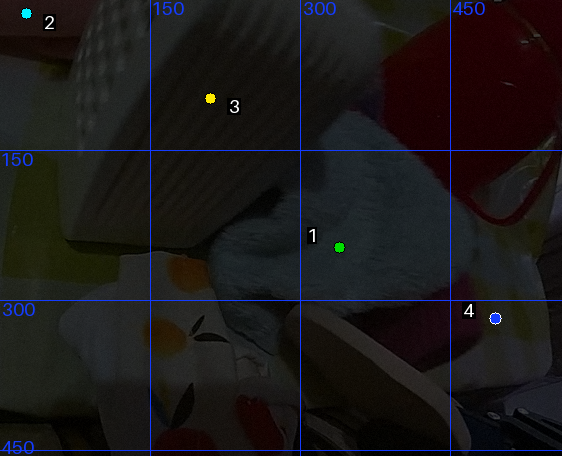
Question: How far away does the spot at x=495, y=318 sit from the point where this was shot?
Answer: Its depth is about 36.7 centimetres.

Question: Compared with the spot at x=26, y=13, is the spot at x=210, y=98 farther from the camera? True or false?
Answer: false

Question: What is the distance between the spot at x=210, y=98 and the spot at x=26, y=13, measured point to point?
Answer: Around 13.6 centimetres, point to point.

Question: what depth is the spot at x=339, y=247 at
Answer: Roughly 16.9 centimetres.

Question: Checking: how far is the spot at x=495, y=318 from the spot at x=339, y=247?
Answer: Just about 27.5 centimetres.

